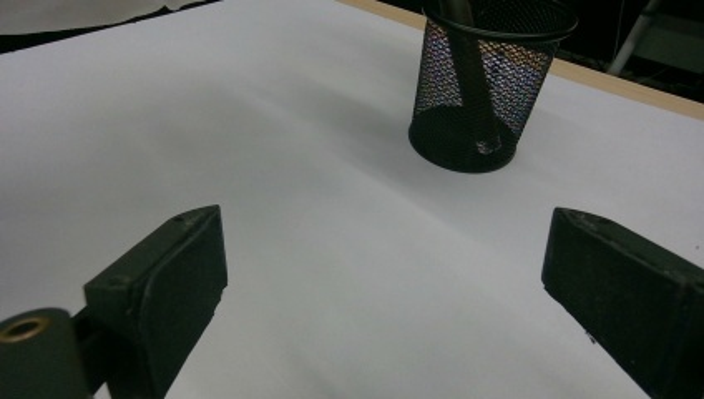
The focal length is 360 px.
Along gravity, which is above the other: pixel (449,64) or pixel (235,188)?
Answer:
pixel (449,64)
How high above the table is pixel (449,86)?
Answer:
2.3 in
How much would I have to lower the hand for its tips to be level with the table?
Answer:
3.3 in
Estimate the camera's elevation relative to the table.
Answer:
6.7 in
